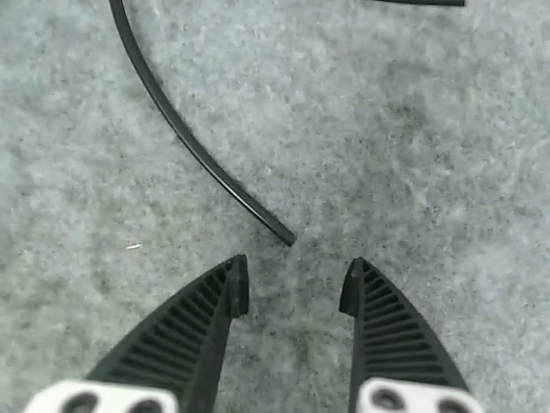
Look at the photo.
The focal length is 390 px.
I'm checking: the surface at (257, 323) further than 7.5 cm from the camera? Answer yes or no. Answer: yes
Kindly provide the distance between the surface at (257, 323) and the surface at (465, 90). Answer: Somewhere around 13.7 cm.
Next, the distance between the surface at (22, 120) and the surface at (185, 250). Answer: I get 8.2 cm.
For the surface at (465, 90) and the surface at (17, 245), which is farther from the camera? Answer: The farther one is the surface at (465, 90).
So how far away from us is the surface at (22, 120) in this picture? Answer: Maybe 15.3 cm.
What's the depth to the surface at (109, 269)? Answer: Looks like 15.3 cm.
Next, the distance between the surface at (17, 245) and the surface at (137, 301). Answer: Close to 5.0 cm.
What depth would a depth sensor at the camera report for the surface at (137, 301)? Answer: Close to 15.3 cm.
